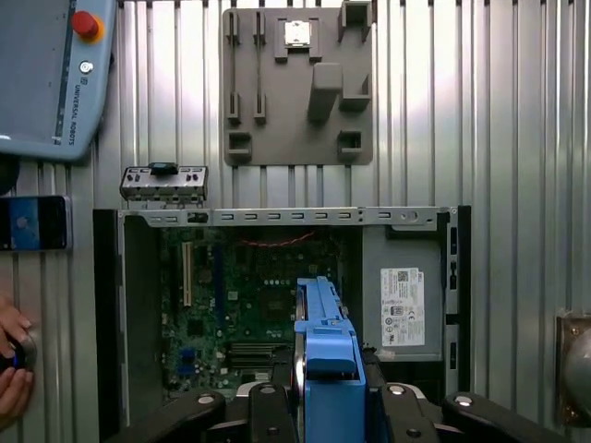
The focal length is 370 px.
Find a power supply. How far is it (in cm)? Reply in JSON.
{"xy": [402, 305], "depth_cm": 36.0}
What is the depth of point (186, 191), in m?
0.387
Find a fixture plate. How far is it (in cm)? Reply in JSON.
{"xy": [295, 92], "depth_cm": 50.7}
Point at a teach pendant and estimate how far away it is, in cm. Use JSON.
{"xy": [46, 83], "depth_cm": 48.1}
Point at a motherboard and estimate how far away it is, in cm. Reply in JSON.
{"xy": [232, 305], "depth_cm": 50.1}
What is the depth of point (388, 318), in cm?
36.0
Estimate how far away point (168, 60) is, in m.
0.511
